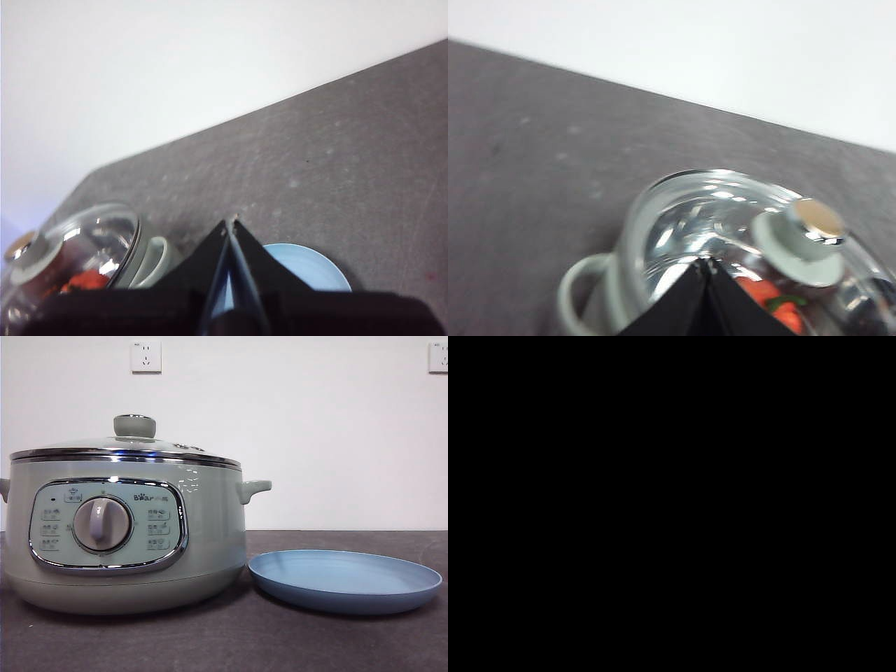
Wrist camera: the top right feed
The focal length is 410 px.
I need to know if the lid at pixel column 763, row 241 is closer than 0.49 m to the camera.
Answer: yes
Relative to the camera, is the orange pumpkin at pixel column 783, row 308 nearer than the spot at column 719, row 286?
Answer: no
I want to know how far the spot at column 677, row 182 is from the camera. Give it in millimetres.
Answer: 343 mm
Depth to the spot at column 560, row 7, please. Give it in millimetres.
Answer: 696 mm
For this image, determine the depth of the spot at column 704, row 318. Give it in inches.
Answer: 4.4 in
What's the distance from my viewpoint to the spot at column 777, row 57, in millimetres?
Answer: 807 mm
